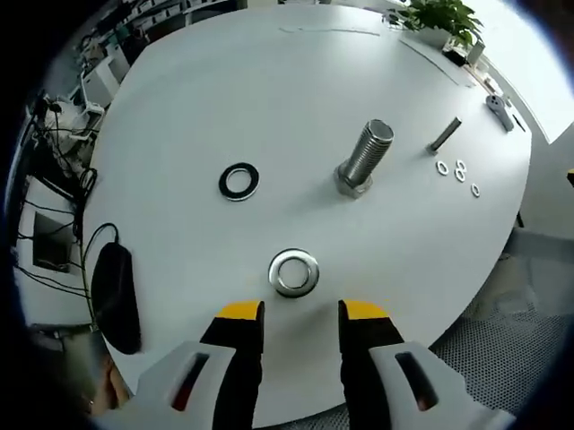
Comparing how far point (355, 159) and point (399, 114) are from the camera, the farther is point (399, 114).
Of point (317, 294) and point (150, 133), the lower depth value goes to point (317, 294).
The distance between the lens and point (436, 242) is 0.15 meters.
Point (355, 159) and point (317, 294) are 0.10 meters apart.
Point (416, 150) has a depth from the camera of 0.18 meters.
Point (332, 116) has a depth from the camera of 0.18 meters.
